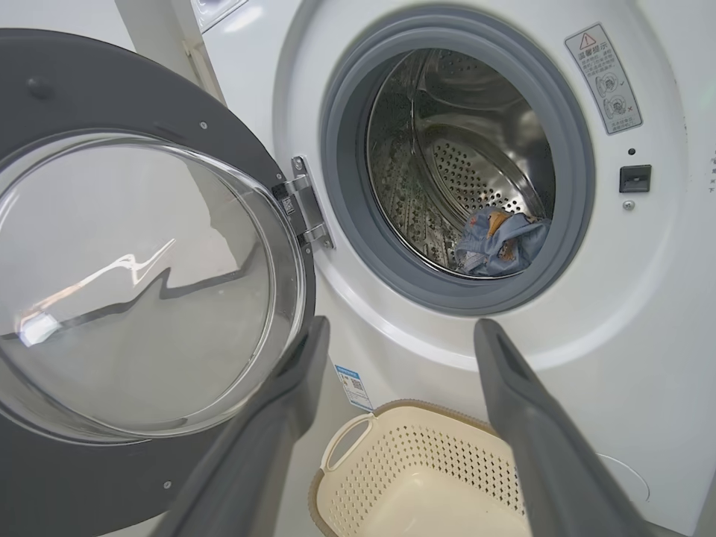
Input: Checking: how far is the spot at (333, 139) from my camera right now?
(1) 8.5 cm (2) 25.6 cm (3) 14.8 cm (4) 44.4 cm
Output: 4
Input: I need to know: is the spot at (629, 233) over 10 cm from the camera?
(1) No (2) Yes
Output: 2
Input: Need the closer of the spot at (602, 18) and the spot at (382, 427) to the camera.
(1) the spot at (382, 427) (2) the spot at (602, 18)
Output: 2
